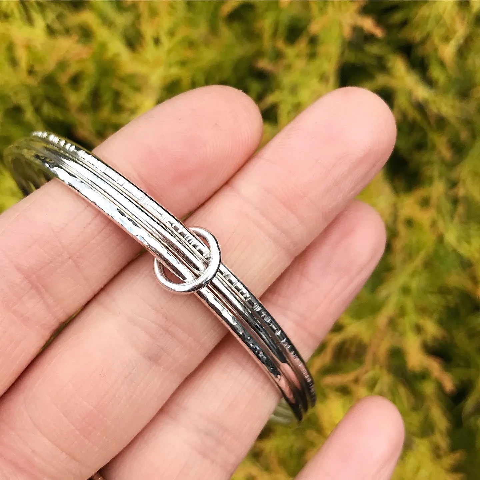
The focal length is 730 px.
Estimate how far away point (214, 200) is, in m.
0.132
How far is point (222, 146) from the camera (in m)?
0.129
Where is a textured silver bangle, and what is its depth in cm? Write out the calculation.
Pixel: (170, 254)
Edge pixels: (33, 134), (314, 389)
Size in pixels = √((314 − 33)² + (389 − 134)²) = 379 px
True size ≈ 6.4 cm
Distance = focal length × true size ÷ size in pixels = 730 × 6.4 ÷ 379 = 12.3 cm
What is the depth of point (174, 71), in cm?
15.5
